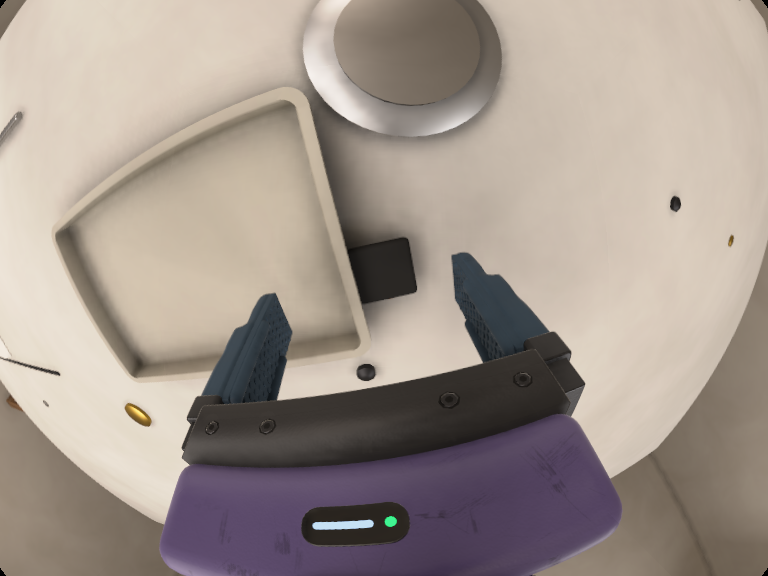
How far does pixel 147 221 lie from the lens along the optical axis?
0.149 m

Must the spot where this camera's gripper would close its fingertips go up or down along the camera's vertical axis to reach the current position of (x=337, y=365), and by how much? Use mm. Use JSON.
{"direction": "down", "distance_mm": 59}

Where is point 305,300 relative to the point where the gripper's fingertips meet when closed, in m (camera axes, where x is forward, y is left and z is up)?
(0.036, 0.044, -0.004)

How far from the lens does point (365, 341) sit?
18.1 cm

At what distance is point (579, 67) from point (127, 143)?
0.316 meters

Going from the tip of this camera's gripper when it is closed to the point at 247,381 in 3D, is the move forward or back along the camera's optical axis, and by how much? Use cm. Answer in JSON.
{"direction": "back", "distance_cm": 5.9}

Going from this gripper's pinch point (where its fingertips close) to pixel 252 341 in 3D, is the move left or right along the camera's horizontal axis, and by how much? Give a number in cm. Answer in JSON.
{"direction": "left", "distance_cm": 4.6}

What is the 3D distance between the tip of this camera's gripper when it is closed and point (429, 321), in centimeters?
7.4

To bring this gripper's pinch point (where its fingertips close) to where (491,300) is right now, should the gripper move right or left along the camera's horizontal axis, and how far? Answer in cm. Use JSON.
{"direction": "right", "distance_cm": 5.0}

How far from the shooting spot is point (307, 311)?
0.634 ft

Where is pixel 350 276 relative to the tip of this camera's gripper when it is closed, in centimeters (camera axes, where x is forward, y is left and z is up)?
(0.5, 0.9, 1.1)

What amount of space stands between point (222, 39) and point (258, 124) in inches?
2.64

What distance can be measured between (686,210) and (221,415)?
0.403 meters

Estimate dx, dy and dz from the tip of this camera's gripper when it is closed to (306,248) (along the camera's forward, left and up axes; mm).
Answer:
(18, 38, 29)

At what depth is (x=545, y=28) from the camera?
11.0 cm

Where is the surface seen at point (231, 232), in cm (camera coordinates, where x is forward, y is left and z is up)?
(16.1, 9.6, 3.5)

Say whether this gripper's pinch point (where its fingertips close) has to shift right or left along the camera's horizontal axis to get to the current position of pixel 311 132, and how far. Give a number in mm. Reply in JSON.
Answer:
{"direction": "left", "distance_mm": 25}

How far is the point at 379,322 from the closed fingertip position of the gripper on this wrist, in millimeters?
58

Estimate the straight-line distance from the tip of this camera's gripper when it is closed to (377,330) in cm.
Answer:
6.3

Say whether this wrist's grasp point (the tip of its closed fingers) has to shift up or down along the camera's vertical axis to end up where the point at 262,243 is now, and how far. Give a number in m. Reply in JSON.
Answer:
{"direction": "up", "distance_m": 0.032}
